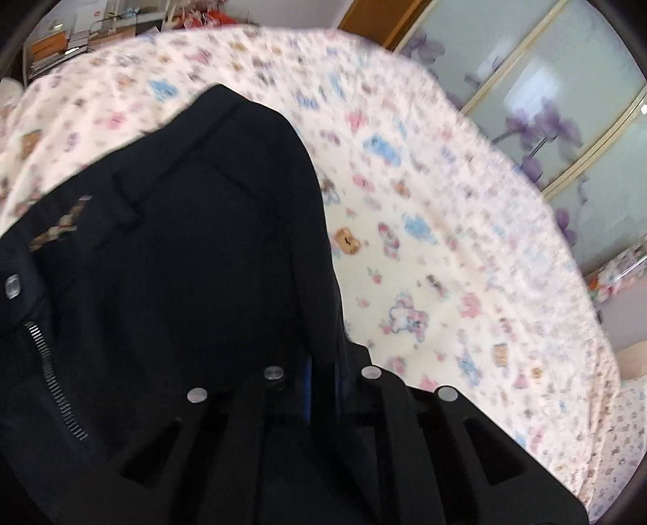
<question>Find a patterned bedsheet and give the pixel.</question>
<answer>[425, 263]</answer>
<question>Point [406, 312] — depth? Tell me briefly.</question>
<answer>The camera is separated from point [406, 312] by 7.5 in.</answer>
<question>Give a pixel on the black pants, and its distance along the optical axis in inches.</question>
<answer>[182, 263], 4.5 in</answer>
